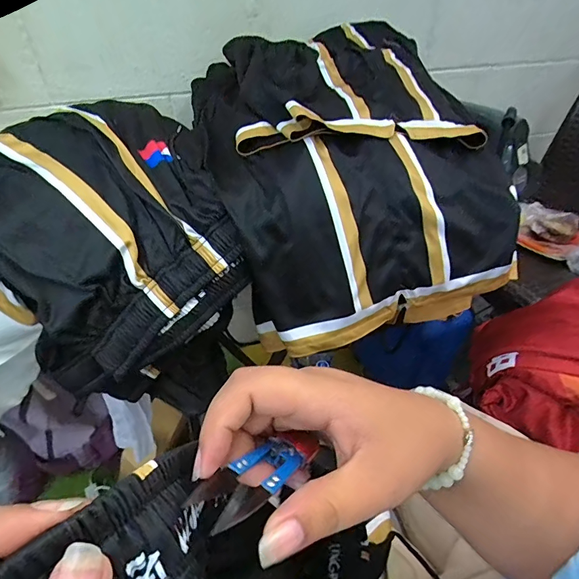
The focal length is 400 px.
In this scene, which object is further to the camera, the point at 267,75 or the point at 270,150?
the point at 267,75

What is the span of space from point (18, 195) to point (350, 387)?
1.209 ft

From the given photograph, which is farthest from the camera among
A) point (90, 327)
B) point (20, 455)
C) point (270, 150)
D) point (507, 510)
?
point (20, 455)

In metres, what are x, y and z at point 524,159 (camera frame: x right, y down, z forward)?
(0.368, -0.204, 0.624)

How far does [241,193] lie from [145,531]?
0.345 m

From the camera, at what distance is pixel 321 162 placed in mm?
444

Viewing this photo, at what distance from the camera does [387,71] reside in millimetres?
534

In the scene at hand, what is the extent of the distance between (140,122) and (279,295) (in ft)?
0.862

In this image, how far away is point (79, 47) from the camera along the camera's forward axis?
0.699 meters

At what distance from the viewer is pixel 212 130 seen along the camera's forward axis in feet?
1.769

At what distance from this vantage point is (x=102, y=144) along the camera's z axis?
16.82 inches

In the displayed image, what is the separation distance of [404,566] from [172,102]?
2.733 feet

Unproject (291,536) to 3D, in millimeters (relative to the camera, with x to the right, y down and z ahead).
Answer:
(1, 95, 154)

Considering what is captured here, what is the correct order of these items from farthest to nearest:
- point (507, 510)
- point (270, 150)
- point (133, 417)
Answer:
point (133, 417) > point (270, 150) > point (507, 510)

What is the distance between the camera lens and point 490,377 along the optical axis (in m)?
0.625

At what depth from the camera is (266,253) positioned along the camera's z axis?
43.2 centimetres

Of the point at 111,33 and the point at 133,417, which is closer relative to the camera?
the point at 133,417

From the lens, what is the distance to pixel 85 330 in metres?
0.398

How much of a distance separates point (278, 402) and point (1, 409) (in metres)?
0.646

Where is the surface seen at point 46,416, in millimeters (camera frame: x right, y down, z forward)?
(-497, 260, 819)

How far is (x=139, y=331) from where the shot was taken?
41.2 centimetres

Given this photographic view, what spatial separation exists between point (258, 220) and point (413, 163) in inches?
7.79

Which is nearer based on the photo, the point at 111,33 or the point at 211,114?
the point at 211,114
